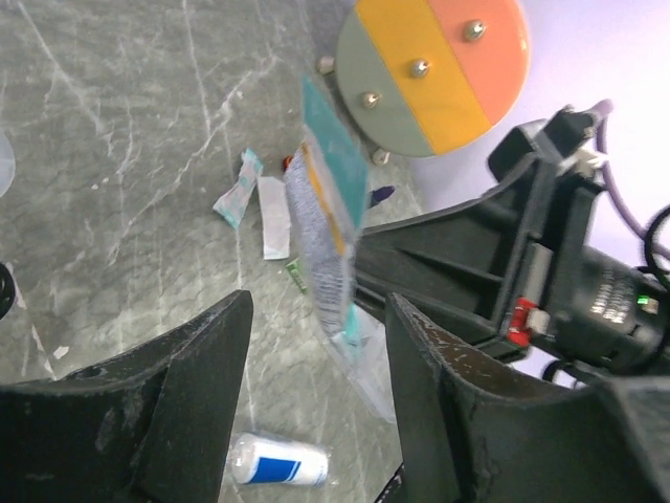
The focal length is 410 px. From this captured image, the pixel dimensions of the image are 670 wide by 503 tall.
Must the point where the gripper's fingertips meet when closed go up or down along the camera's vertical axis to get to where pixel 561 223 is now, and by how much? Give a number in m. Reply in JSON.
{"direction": "up", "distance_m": 0.032}

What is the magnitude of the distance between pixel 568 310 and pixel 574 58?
59.3cm

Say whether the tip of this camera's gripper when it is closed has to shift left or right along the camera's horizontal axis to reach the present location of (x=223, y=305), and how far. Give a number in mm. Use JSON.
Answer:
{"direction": "left", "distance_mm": 35}

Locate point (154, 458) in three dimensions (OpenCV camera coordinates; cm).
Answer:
(-3.2, 3.7, 7.3)

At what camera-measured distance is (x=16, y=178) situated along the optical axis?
0.267 meters

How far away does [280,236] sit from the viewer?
1.358 ft

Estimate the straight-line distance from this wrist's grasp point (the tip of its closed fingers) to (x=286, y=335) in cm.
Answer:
25.5

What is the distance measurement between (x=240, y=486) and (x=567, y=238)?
289 mm

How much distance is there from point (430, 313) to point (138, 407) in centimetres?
12.2

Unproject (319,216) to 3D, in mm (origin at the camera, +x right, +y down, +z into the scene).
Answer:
(-5, -13, 139)

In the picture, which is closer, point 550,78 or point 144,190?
point 144,190

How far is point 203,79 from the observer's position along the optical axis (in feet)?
1.374

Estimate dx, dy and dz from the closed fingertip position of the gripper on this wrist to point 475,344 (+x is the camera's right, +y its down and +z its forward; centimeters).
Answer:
(5.7, 1.8, 1.9)

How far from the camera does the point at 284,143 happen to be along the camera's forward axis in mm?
484

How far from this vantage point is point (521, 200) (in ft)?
0.626

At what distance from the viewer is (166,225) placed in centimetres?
33.6

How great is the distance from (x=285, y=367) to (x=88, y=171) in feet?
0.753

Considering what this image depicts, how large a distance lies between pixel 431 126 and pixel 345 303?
1.502 feet

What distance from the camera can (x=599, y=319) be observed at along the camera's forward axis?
17.6 cm

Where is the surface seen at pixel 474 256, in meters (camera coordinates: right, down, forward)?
(0.064, 0.001, 0.185)

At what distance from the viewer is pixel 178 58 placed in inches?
15.85

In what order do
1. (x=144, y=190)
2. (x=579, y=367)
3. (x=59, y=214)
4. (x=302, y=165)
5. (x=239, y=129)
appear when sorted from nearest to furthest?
(x=302, y=165), (x=579, y=367), (x=59, y=214), (x=144, y=190), (x=239, y=129)

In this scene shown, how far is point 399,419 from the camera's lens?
0.119m

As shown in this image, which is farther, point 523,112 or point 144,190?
point 523,112

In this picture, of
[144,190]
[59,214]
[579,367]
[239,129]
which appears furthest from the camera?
[239,129]

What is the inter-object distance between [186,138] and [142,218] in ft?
0.323

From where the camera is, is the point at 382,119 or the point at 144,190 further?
the point at 382,119
